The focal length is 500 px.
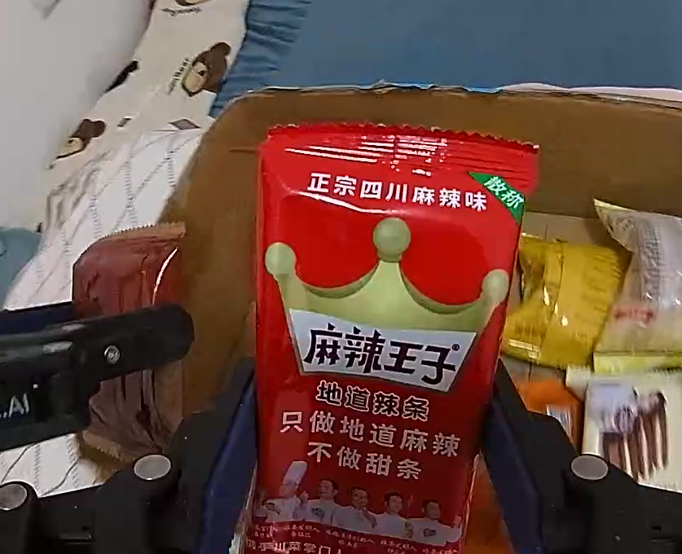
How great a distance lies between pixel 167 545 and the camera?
0.218 feet

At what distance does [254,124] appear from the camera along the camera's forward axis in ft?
1.021

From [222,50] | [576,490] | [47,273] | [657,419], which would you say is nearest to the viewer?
[576,490]

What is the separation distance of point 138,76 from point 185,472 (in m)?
1.256

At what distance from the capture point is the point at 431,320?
95 mm

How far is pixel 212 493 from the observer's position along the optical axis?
0.077 meters

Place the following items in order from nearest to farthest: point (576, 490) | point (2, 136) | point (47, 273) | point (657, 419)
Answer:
point (576, 490) < point (657, 419) < point (47, 273) < point (2, 136)

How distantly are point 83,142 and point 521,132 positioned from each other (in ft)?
3.521

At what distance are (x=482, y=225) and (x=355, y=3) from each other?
3.876 ft

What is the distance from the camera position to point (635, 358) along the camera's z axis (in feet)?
0.740

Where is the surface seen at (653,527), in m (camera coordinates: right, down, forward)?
(0.049, 0.042, 0.062)

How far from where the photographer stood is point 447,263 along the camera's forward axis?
93 millimetres

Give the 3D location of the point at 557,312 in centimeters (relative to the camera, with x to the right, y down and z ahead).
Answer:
(11.6, 2.1, 25.4)

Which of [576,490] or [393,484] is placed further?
[393,484]

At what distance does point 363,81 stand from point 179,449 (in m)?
0.976

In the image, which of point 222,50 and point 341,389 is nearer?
point 341,389

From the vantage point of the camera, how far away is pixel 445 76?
0.886 meters

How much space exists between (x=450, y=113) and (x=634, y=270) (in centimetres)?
13.5

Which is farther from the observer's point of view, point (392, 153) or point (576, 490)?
point (392, 153)

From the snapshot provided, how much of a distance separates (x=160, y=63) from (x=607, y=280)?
117.8 centimetres

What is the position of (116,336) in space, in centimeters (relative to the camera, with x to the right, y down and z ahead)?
(-6.4, 1.8, 13.3)

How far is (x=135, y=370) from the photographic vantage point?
13.5 centimetres

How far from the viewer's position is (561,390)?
0.247m
